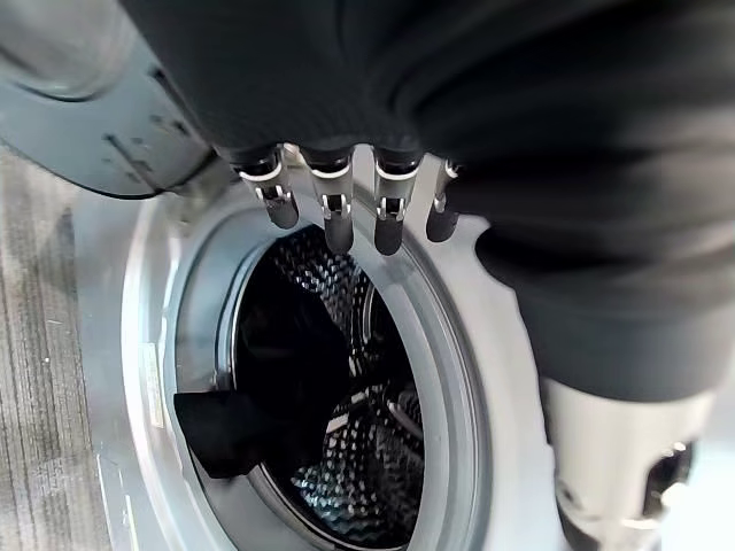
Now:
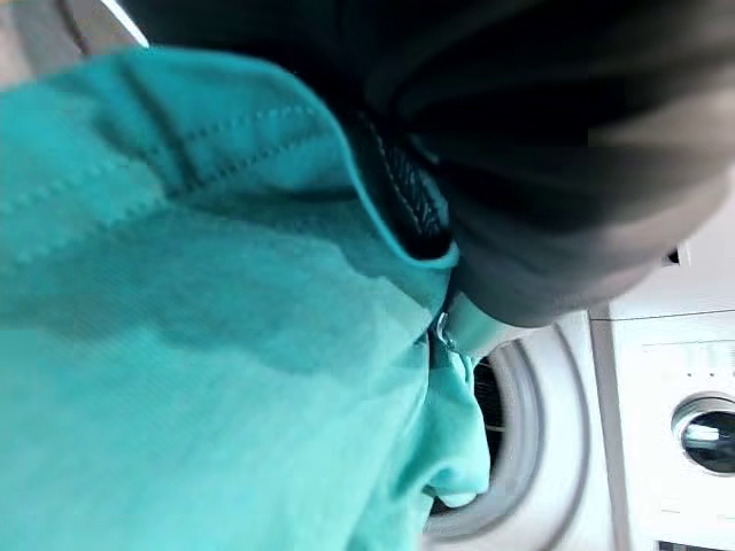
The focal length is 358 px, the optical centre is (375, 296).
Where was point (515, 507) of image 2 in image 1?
out of view
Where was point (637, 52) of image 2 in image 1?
on the gripper
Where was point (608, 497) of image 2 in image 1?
out of view
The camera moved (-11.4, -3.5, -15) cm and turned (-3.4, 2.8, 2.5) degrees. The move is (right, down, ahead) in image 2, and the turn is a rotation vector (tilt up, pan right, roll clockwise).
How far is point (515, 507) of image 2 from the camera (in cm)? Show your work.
Same point in image 1: out of view, so can't triangulate
Estimated depth: about 38.9 cm
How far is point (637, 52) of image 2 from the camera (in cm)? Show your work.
Same point in image 1: it moves with the camera, so can't triangulate
Estimated depth: about 4.4 cm
